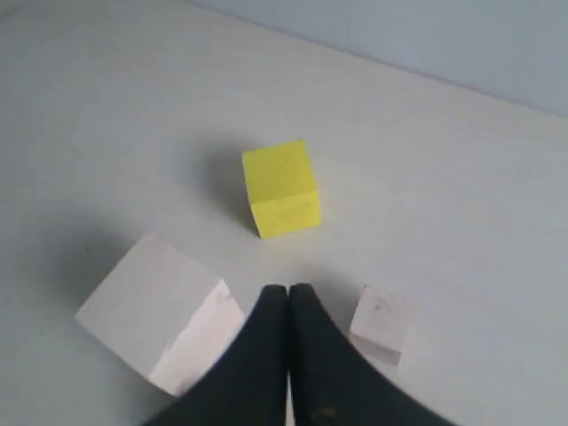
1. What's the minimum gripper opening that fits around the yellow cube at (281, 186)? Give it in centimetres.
Approx. 6.0 centimetres.
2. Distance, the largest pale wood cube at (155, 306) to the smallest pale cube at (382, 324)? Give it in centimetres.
Approx. 16.8 centimetres.
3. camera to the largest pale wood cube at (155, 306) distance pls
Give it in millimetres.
Approx. 315 millimetres.
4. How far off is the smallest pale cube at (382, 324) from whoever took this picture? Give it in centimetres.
Approx. 33.3 centimetres.
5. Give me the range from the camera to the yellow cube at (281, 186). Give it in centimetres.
Approx. 37.9 centimetres.
